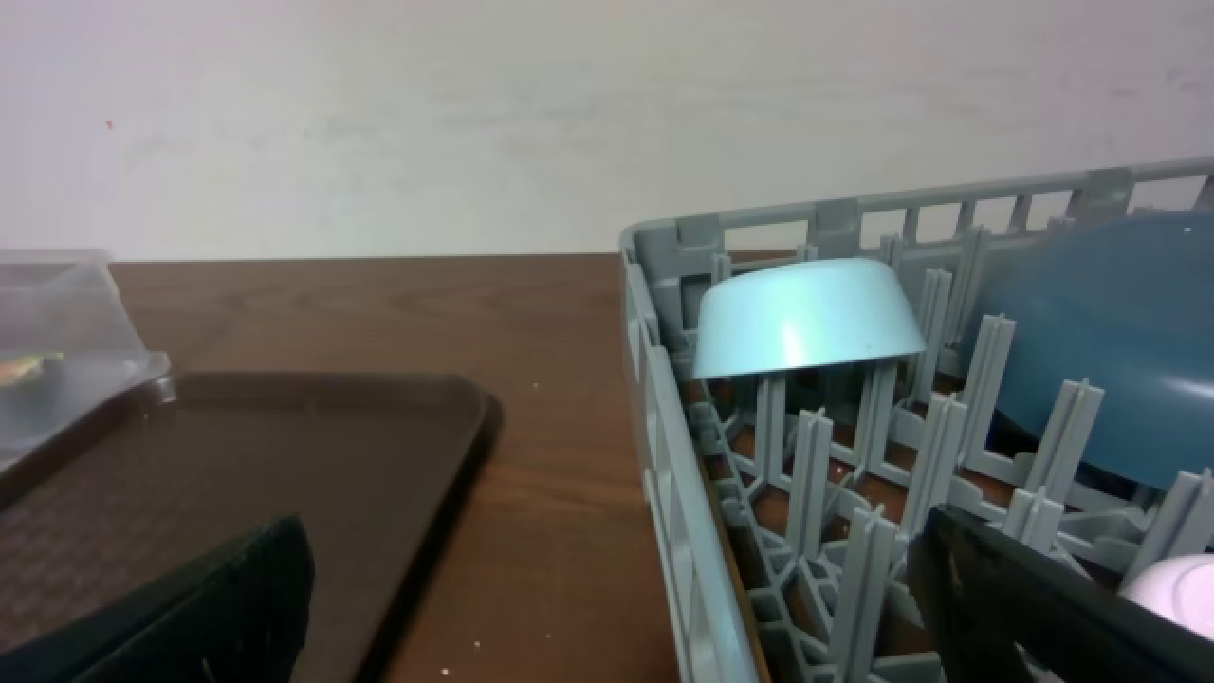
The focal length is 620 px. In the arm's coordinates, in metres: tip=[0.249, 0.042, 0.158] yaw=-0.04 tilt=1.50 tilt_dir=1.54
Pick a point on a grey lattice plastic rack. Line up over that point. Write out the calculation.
Grey lattice plastic rack: pixel (1120, 537)
Where the gripper would land: below the image
Gap right in the image ≈ 0.208 m
Gap up in the image ≈ 0.127 m
Image right, in the arm's axes = (cos(yaw), sin(yaw)) = (cos(-0.04), sin(-0.04)) = (0.999, -0.040)
Image up, in the arm's axes = (-sin(yaw), cos(yaw)) = (0.040, 0.999)
Move = gap right × image right + gap up × image up = 0.208 × (0.999, -0.040) + 0.127 × (0.040, 0.999) = (0.213, 0.119) m
Goal = tip + move = (0.249, 0.042) + (0.213, 0.119) = (0.462, 0.161) m
Distance to move = √(0.213² + 0.119²) = 0.244 m
Lined up already (within 0.02 m)? 0.244 ≥ 0.02, so no
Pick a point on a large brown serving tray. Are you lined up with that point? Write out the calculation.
Large brown serving tray: pixel (209, 454)
Where the gripper would land: below the image
Gap right in the image ≈ -0.286 m
Gap up in the image ≈ 0.252 m
Image right, in the arm's axes = (cos(yaw), sin(yaw)) = (cos(-0.04), sin(-0.04)) = (0.999, -0.040)
Image up, in the arm's axes = (-sin(yaw), cos(yaw)) = (0.040, 0.999)
Move = gap right × image right + gap up × image up = -0.286 × (0.999, -0.040) + 0.252 × (0.040, 0.999) = (-0.276, 0.263) m
Goal = tip + move = (0.249, 0.042) + (-0.276, 0.263) = (-0.027, 0.305) m
Distance to move = √((-0.276)² + 0.263²) = 0.381 m
Lined up (within 0.02 m)? 0.381 ≥ 0.02, so no
